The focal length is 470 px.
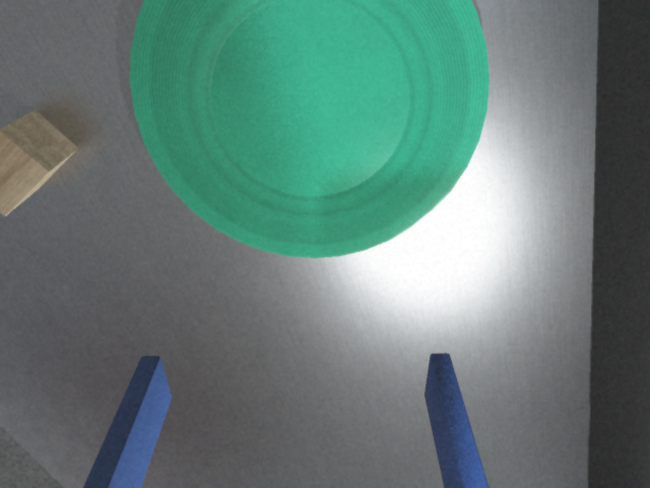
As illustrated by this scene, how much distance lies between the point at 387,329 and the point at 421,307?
0.148 feet

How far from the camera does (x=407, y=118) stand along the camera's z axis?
0.369 metres

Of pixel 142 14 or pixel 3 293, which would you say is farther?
pixel 3 293

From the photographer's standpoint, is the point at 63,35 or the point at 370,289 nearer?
the point at 63,35

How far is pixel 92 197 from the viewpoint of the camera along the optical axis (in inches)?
16.50

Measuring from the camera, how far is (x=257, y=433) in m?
0.595

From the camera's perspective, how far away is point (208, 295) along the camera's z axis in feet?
1.562

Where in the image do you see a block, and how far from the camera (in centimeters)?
[28,158], 34.8 centimeters

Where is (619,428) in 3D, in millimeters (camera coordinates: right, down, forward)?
(408, 256, 655)

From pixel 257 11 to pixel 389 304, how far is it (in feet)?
0.950

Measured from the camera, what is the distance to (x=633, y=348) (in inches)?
21.66

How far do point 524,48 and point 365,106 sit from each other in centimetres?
12.2

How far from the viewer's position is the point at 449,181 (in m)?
0.384

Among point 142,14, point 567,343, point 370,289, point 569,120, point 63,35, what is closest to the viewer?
point 142,14

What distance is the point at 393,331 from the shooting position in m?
0.496

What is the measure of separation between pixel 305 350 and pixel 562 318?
0.268m

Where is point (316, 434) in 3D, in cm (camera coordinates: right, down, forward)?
(-1.1, 24.0, 59.4)

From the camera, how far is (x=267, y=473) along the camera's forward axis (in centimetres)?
64.2

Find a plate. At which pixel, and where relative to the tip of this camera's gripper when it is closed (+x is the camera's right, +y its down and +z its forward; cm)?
(310, 114), offset (-0.4, -13.8, 23.7)
